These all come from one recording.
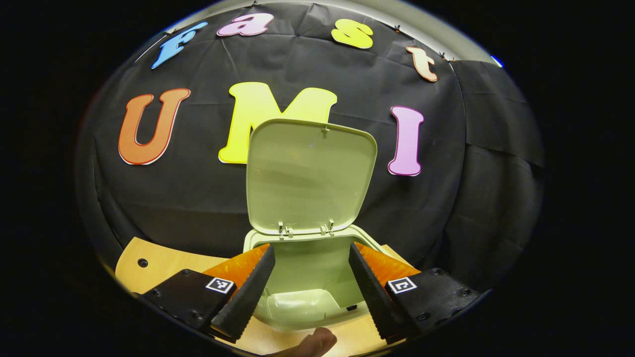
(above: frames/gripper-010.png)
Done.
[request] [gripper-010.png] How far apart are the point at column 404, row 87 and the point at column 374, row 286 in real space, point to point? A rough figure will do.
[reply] 82 cm
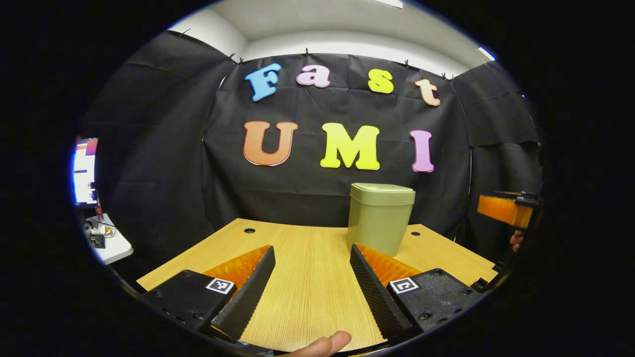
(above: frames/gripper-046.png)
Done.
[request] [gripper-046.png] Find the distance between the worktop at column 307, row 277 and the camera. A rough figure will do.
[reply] 36 cm
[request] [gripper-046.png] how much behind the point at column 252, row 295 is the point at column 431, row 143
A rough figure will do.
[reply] 69 cm
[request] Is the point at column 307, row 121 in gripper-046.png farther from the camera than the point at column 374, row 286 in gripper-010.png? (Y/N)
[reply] Y
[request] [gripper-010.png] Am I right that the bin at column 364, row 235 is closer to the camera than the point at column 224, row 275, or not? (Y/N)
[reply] N
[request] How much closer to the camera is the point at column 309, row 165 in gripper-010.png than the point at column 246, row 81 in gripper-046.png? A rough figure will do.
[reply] 60 cm
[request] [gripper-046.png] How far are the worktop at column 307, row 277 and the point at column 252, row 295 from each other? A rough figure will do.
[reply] 36 cm
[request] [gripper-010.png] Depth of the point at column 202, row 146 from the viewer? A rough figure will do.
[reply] 35 cm
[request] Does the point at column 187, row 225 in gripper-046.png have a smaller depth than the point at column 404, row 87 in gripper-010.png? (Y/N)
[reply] N
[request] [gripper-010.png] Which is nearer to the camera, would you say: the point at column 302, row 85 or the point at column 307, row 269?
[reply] the point at column 307, row 269
